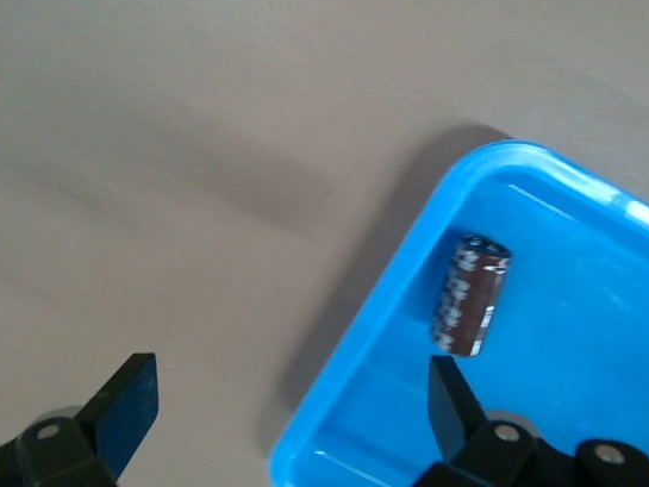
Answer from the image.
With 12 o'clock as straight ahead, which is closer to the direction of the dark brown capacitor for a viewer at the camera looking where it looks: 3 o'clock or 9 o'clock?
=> 3 o'clock
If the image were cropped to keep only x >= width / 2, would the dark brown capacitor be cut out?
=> No
